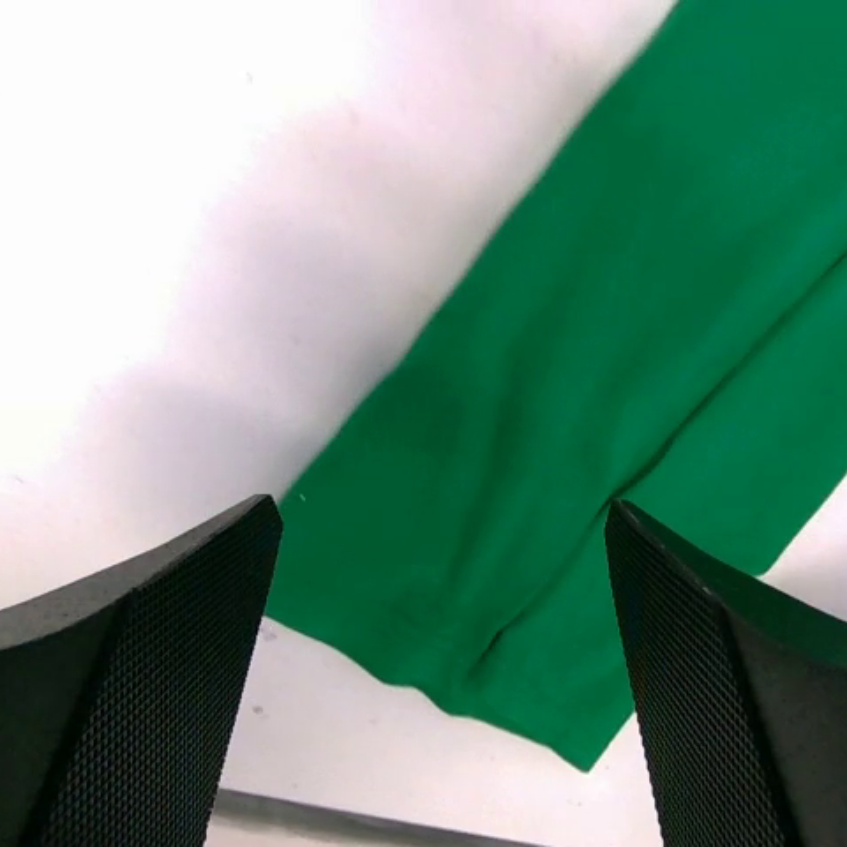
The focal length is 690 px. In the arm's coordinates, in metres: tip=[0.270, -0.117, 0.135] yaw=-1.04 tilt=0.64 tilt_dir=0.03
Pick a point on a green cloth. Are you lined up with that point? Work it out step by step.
Green cloth: at (782, 216)
Spot straight below the gripper: (339, 371)
Offset right in the picture: about 0.192 m
Offset up in the picture: about 0.057 m
Picture right, in the arm's axes = (cos(yaw), sin(yaw)) = (cos(-1.04), sin(-1.04)) = (0.506, -0.862)
Picture up, in the arm's axes = (-sin(yaw), cos(yaw)) = (0.862, 0.506)
Move = offset right * picture right + offset up * picture up = 0.192 * (0.506, -0.862) + 0.057 * (0.862, 0.506) = (0.146, -0.137) m
New position = tip + move = (0.270, -0.117) + (0.146, -0.137) = (0.416, -0.254) m
Length of the move = sqrt(0.146^2 + (-0.137)^2) = 0.200 m
Lined up (within 0.02 m)? 0.200 >= 0.02, so no
